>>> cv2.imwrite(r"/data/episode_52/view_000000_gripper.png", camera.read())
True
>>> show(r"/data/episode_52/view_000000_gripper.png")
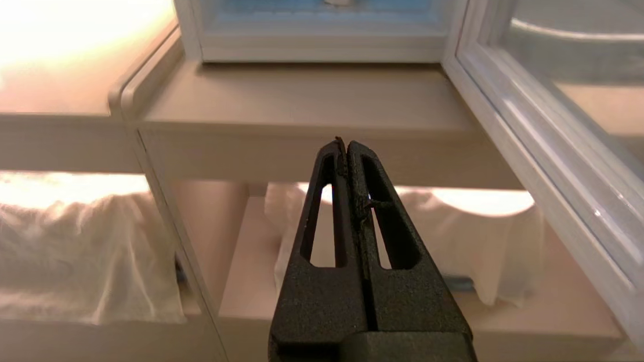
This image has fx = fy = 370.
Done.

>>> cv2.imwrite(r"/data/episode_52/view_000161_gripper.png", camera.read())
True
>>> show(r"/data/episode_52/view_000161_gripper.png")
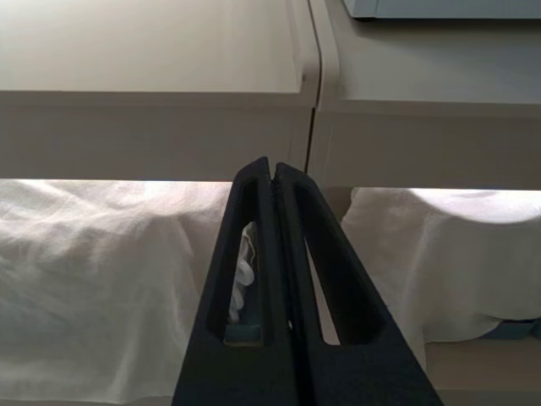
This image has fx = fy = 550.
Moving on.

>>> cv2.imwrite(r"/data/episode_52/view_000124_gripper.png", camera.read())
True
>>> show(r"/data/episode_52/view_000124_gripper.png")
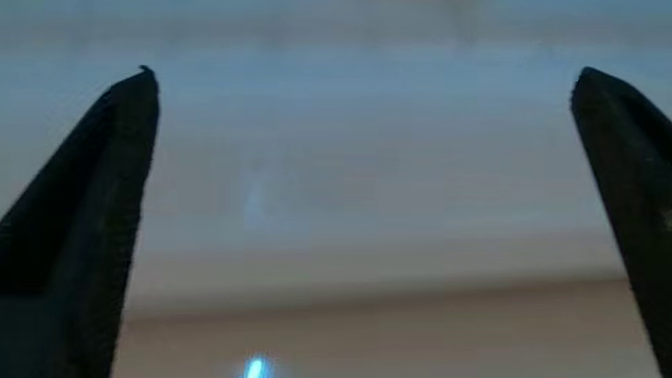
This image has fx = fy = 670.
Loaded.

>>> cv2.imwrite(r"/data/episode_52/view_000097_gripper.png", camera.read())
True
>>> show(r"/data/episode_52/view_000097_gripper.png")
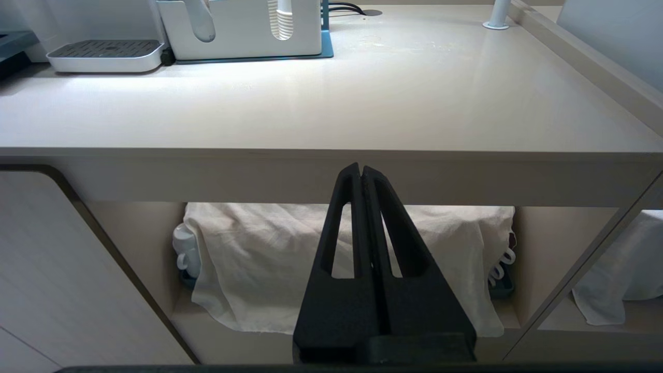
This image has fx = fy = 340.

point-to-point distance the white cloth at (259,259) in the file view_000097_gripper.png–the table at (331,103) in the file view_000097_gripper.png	0.421 meters
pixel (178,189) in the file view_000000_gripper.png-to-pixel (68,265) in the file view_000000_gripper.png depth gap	0.229 meters
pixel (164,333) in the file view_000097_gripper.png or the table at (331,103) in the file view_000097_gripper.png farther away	pixel (164,333) in the file view_000097_gripper.png
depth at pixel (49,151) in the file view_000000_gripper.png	0.477 meters
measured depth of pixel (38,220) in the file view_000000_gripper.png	0.752 meters
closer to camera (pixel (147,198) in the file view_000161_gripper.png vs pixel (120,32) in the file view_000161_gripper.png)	pixel (120,32) in the file view_000161_gripper.png
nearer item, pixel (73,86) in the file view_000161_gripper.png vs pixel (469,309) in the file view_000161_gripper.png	pixel (73,86) in the file view_000161_gripper.png
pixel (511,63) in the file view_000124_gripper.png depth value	0.220 meters
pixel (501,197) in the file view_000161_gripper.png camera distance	0.765 meters
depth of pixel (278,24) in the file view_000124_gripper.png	0.217 meters
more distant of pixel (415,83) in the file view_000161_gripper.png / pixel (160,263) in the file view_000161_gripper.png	pixel (160,263) in the file view_000161_gripper.png
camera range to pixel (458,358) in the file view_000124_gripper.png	0.222 meters
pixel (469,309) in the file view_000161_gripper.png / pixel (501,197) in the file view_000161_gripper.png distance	0.171 meters
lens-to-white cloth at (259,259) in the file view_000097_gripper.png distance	0.769 meters
